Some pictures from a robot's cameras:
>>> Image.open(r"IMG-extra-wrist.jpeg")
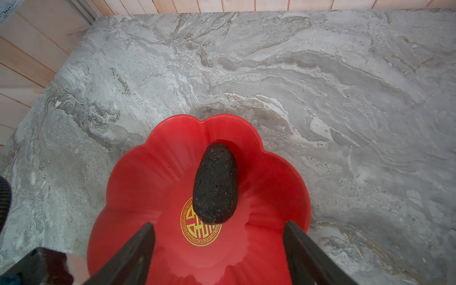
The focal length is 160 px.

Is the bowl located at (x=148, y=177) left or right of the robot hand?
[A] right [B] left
[B] left

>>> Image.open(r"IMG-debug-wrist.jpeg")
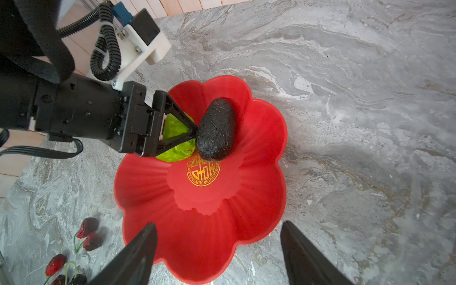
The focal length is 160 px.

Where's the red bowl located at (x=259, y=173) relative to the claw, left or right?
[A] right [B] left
[A] right

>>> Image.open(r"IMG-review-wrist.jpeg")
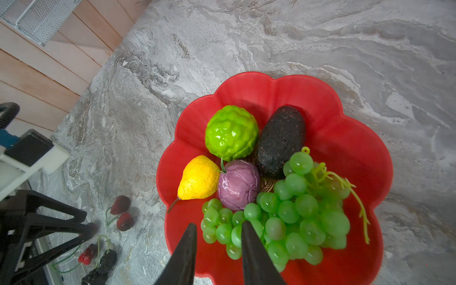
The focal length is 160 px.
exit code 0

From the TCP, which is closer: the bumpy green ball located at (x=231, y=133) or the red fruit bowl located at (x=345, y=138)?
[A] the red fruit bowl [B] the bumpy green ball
[B] the bumpy green ball

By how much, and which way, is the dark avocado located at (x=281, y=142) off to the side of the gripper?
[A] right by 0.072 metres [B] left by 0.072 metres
[A] right by 0.072 metres

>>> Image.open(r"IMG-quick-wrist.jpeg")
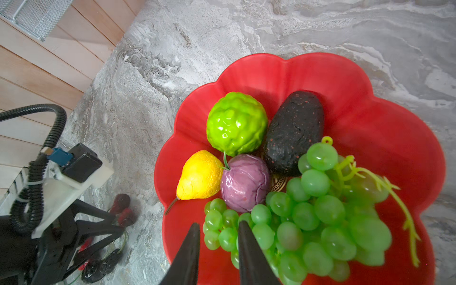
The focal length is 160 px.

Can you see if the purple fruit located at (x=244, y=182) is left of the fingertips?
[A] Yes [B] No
[B] No

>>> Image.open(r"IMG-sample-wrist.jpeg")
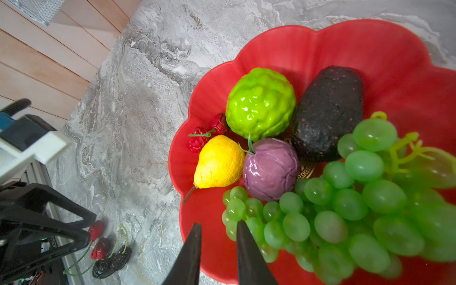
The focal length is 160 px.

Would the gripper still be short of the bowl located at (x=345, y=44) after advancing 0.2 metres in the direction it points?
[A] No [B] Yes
[A] No

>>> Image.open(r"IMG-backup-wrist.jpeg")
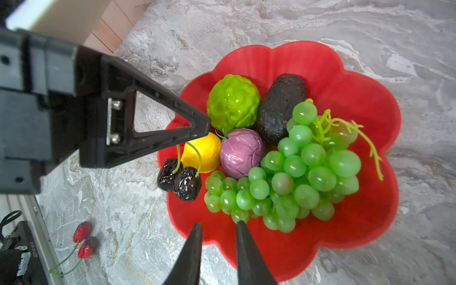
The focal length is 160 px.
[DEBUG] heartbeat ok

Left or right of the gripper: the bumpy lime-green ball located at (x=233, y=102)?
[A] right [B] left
[A] right

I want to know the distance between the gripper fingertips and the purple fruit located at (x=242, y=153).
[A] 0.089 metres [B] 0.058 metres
[A] 0.089 metres

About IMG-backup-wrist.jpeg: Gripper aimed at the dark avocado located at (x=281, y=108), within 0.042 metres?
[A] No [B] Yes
[A] No

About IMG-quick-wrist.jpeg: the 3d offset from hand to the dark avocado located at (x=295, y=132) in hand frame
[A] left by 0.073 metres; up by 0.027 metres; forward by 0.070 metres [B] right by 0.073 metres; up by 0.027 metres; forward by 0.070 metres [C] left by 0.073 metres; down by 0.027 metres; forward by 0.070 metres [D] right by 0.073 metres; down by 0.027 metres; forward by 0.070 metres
[B] right by 0.073 metres; up by 0.027 metres; forward by 0.070 metres

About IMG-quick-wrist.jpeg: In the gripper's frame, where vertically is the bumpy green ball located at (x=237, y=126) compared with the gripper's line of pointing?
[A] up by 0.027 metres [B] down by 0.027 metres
[A] up by 0.027 metres

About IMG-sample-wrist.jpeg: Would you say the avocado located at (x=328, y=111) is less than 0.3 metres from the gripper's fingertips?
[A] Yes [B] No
[A] Yes

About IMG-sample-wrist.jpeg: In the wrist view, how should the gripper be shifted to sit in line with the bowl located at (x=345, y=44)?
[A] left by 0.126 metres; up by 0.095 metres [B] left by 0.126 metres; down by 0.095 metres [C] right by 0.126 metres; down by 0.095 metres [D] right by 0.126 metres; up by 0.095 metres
[D] right by 0.126 metres; up by 0.095 metres

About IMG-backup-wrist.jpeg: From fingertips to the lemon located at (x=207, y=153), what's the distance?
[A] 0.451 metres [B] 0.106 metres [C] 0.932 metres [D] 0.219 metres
[B] 0.106 metres

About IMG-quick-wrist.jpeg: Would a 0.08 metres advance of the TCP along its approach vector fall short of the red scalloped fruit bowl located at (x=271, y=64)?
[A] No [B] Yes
[B] Yes

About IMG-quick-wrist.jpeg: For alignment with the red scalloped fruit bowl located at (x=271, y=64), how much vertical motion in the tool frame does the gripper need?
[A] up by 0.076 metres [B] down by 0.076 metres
[A] up by 0.076 metres

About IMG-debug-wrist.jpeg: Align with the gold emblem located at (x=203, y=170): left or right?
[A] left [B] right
[A] left

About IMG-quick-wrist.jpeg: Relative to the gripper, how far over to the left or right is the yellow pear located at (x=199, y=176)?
left by 0.018 metres

